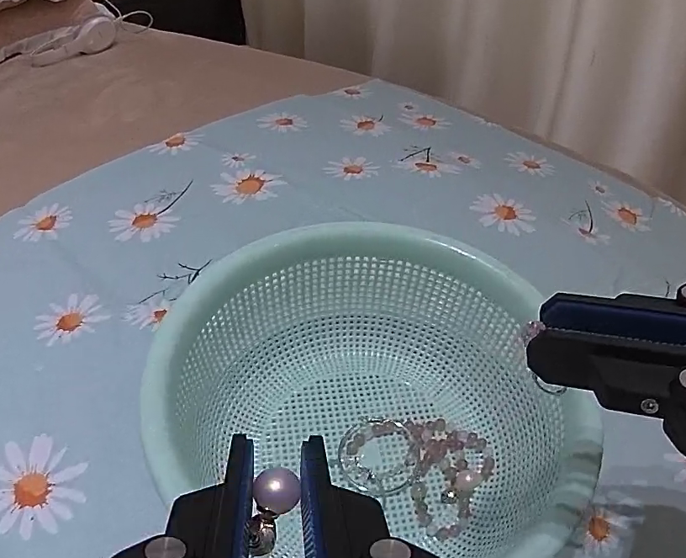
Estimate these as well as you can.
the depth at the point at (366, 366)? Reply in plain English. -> The point at (366, 366) sits about 31.5 cm away.
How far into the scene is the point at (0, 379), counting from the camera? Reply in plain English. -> It's roughly 27.9 cm from the lens.
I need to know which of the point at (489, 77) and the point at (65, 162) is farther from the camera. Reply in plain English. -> The point at (489, 77) sits farther back.
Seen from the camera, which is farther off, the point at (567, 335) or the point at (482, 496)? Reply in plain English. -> Probably the point at (482, 496).
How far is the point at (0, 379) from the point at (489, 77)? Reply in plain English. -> Just about 114.6 cm.
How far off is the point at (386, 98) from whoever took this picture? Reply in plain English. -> Looks like 72.1 cm.
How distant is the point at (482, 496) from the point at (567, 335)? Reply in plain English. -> I'd say 16.0 cm.
